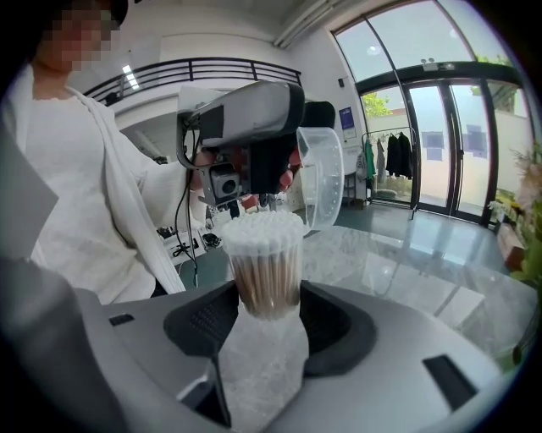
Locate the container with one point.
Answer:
(267, 271)

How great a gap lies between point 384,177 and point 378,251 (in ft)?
7.74

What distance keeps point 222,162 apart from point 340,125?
3.25 meters

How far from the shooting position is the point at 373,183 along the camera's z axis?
7.022ft

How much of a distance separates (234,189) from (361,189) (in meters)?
3.05

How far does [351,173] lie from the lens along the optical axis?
233.7 centimetres

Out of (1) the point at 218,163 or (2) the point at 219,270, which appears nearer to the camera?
(1) the point at 218,163

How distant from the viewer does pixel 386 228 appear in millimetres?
1499

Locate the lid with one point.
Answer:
(322, 173)

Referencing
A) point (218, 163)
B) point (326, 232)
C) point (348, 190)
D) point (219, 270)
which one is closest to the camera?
point (218, 163)

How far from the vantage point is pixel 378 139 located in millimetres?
1702

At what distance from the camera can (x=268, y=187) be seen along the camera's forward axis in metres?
0.15

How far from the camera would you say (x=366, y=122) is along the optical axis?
186.5 centimetres

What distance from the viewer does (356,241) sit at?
0.43m

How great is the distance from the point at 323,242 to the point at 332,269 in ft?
0.49

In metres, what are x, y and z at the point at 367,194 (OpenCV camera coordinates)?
(2.054, -0.562, 2.309)

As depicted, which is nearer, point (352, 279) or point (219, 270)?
point (352, 279)

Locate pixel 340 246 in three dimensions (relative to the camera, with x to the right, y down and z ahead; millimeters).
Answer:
(255, 96, 429)

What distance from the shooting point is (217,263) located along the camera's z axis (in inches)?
70.09
